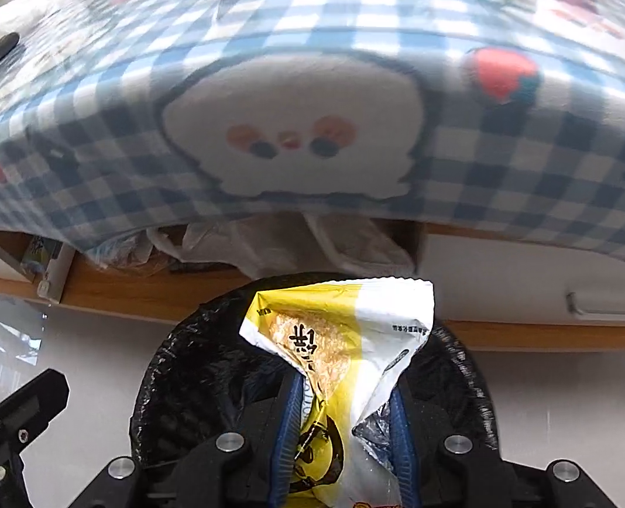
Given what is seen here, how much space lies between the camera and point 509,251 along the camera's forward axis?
22.7cm

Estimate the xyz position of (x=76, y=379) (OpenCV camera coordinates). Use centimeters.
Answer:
(-44.2, 21.6, 53.3)

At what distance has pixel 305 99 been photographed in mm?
114

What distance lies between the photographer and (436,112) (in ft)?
0.358

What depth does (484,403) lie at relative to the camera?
0.218m

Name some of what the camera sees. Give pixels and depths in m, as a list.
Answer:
- bin (175, 373): 0.275 m
- wrapper (339, 373): 0.106 m
- bench (514, 315): 0.318 m

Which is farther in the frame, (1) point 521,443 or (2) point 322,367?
(1) point 521,443

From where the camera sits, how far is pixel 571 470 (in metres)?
0.051

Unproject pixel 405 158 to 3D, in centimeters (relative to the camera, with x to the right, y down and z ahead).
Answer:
(3.5, -3.7, 13.1)

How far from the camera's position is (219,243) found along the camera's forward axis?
0.358 metres

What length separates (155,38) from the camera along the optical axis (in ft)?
0.432

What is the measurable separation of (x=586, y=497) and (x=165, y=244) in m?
0.398

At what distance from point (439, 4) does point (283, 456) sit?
17.1 cm

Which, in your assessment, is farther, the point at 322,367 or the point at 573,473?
the point at 322,367

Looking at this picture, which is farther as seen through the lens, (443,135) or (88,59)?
(88,59)

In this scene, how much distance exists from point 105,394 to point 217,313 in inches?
16.12

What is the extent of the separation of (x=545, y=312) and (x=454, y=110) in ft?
0.960

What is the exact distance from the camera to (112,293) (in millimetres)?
426
